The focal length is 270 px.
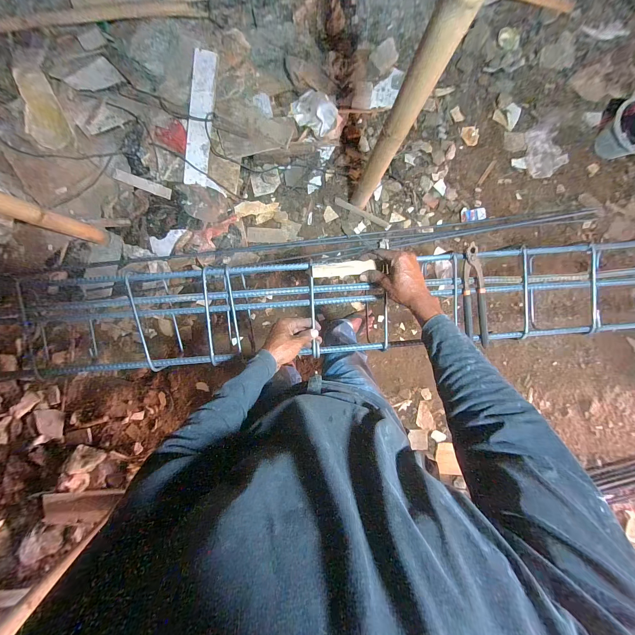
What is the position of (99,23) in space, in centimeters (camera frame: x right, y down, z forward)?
(-97.6, -131.7, 121.1)

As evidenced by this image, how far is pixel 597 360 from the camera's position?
1.290 metres

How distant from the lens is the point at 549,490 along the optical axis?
270 millimetres

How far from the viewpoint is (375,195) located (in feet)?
4.391

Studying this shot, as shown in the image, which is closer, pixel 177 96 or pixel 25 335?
pixel 177 96

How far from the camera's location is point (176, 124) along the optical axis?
3.984ft

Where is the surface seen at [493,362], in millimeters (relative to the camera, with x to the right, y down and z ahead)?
(858, 218, 1314)

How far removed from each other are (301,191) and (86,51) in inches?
43.78

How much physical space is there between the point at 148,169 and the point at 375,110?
3.711 feet

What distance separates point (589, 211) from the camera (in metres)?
1.276

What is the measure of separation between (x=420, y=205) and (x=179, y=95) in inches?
48.27

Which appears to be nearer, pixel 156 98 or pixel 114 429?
pixel 156 98

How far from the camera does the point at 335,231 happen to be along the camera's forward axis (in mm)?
1346

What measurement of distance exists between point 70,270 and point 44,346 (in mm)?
416

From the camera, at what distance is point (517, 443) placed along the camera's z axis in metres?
0.321

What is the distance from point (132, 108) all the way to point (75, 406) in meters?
1.468

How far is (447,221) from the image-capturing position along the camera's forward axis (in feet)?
4.385

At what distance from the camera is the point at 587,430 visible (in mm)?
1276

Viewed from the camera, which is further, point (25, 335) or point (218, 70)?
point (25, 335)

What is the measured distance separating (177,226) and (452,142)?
141.2 centimetres

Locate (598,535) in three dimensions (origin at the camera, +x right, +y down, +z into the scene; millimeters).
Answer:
(246, 191, 236)
